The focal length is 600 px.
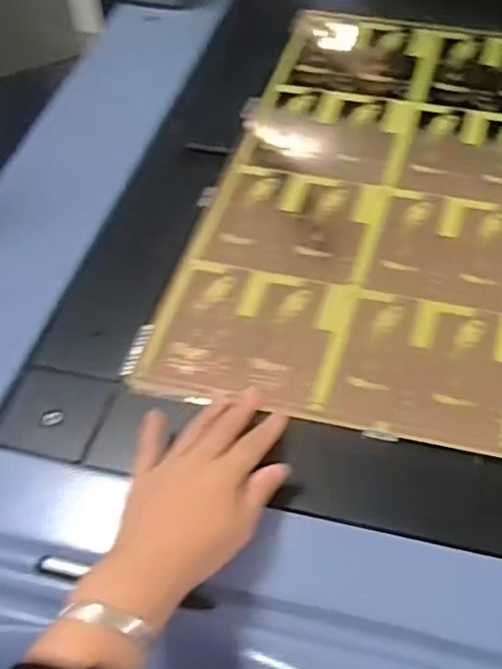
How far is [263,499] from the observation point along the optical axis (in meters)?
0.41

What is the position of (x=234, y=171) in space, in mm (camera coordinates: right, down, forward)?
(-4, -147, 637)

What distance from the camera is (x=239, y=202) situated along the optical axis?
2.020ft

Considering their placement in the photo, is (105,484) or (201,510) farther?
(105,484)

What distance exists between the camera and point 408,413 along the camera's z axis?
44.8 centimetres

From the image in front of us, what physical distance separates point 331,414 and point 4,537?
0.836 feet

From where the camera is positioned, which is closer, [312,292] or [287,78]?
[312,292]

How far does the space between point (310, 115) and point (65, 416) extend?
15.07 inches

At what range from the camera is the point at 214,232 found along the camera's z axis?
0.60m

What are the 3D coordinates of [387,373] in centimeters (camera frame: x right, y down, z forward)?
(11.0, 3.3, 47.1)

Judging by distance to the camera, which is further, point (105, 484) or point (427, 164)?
point (427, 164)

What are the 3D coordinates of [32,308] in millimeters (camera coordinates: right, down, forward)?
(-179, -13, 604)

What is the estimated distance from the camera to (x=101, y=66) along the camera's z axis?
2.555ft

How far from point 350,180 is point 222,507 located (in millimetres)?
351

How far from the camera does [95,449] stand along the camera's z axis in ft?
1.67

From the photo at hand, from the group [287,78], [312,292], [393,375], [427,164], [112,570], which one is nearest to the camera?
[112,570]

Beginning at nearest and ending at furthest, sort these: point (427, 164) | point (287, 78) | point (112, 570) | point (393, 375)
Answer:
point (112, 570) → point (393, 375) → point (427, 164) → point (287, 78)

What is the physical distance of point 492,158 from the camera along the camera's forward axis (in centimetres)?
58.6

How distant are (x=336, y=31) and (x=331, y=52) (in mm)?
32

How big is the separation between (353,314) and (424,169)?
0.18 meters

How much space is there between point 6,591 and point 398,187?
0.47m

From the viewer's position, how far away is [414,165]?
60.2cm

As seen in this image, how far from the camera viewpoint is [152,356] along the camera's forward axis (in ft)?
1.76
